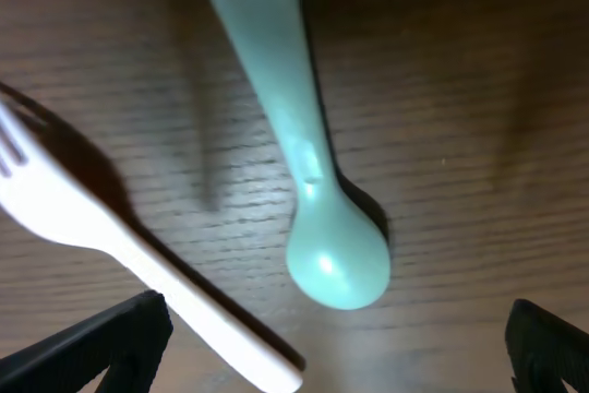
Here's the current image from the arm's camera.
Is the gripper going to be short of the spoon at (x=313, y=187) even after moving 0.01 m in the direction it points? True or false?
true
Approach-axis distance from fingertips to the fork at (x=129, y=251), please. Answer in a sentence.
Along the tool axis, the fork at (x=129, y=251) sits beyond the tool tip by 0.025 m.
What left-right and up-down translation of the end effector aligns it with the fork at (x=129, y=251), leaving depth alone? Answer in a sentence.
In the plane normal to the approach direction, the tool must move to align with the fork at (x=129, y=251) by 0.067 m left and 0.006 m up.
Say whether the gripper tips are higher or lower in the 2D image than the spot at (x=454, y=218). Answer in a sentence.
The gripper tips are lower in the 2D image.
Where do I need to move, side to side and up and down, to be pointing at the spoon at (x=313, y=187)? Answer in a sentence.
Relative to where the gripper currently aims, the spoon at (x=313, y=187) lies 0.006 m left and 0.030 m up.
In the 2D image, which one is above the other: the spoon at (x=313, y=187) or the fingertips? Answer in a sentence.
The spoon at (x=313, y=187) appears above the fingertips in the 2D image.
